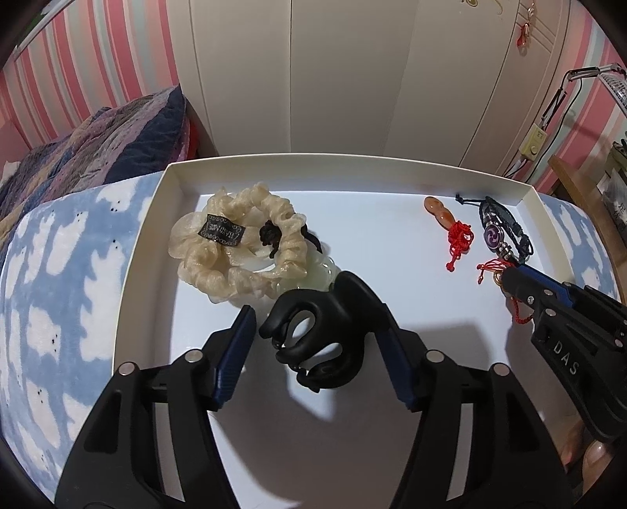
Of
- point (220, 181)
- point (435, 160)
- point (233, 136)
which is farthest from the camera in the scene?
point (435, 160)

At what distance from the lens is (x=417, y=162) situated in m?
0.156

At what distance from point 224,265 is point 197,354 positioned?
0.201ft

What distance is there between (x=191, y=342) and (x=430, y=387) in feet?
0.390

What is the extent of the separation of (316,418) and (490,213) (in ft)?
0.649

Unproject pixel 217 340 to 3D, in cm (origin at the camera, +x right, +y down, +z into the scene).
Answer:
(-3.6, 3.5, 8.3)

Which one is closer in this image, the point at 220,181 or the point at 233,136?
the point at 220,181

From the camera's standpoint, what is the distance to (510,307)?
5.36 inches

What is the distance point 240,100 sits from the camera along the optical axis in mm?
717

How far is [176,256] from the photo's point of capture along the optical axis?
130mm

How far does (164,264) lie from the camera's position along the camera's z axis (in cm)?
13.2

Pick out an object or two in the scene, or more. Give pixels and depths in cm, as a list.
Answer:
- white tray (144, 235): 11.5 cm
- cream scrunchie (239, 246): 13.5 cm

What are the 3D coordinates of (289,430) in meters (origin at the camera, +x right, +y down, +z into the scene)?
(-0.012, 0.091, 0.097)

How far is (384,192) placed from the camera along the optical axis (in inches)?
7.06

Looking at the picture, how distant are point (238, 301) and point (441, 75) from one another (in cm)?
97.5

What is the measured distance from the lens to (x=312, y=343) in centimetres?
9.3

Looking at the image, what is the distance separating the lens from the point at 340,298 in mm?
100

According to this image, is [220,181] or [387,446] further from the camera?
[220,181]
